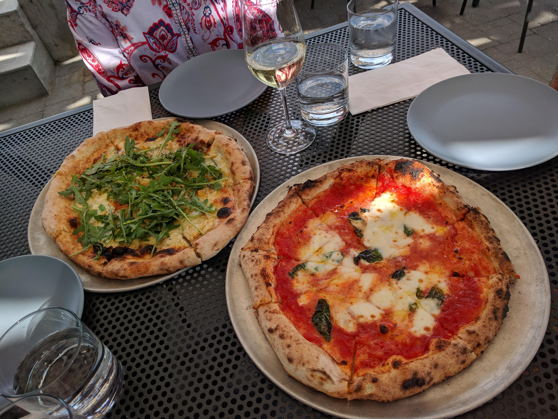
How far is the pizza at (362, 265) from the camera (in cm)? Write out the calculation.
Endpoints: (244, 275), (518, 275)
Actual span ≈ 30.2 cm
Apparent span = 518 − 244 = 274 px
Focal length ≈ 420 px
Depth = focal length × actual span ÷ apparent span = 420 × 30.2 ÷ 274 = 46.3 cm
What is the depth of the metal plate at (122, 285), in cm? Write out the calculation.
Endpoints: (30, 252), (257, 158)
Actual span ≈ 35.5 cm
Apparent span = √((257 − 30)² + (252 − 158)²) = 246 px
Depth = focal length × actual span ÷ apparent span = 420 × 35.5 ÷ 246 = 60.6 cm
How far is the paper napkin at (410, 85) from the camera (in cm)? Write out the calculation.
Endpoints: (349, 109), (469, 71)
Actual span ≈ 21.0 cm
Apparent span = √((469 − 349)² + (109 − 71)²) = 126 px
Depth = focal length × actual span ÷ apparent span = 420 × 21.0 ÷ 126 = 70.0 cm
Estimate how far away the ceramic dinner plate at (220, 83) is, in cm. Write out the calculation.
Endpoints: (162, 105), (250, 70)
Actual span ≈ 17.2 cm
Apparent span = √((250 − 162)² + (105 − 70)²) = 95 px
Depth = focal length × actual span ÷ apparent span = 420 × 17.2 ÷ 95 = 76.0 cm
